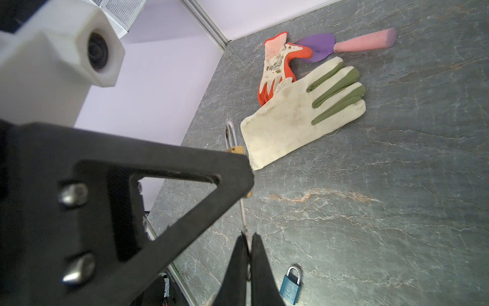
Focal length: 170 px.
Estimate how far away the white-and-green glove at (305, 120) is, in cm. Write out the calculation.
Physical span ≈ 12.6 cm
Edges: (287, 85), (315, 139)
Span in the image = √((315 − 287)² + (139 − 85)²) = 61 px
Distance from the camera = focal length × physical span ÷ span in the image = 170 × 12.6 ÷ 61 = 35.1 cm
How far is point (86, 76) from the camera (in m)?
0.092
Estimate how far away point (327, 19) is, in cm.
41.2
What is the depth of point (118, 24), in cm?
39.3
